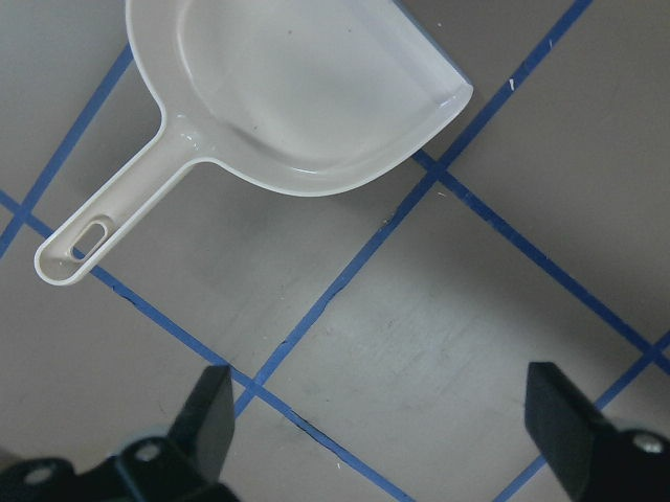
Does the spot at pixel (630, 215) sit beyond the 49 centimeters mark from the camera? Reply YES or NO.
NO
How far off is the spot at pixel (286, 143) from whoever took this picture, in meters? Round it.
Its depth is about 0.37 meters.
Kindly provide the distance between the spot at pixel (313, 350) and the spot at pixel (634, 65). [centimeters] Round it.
Close to 33 centimeters.
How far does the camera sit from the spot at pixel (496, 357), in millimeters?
Maybe 405 millimeters.
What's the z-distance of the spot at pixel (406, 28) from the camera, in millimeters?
Depth: 352 millimeters.
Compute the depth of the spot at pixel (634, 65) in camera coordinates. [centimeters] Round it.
It's about 35 centimeters away.
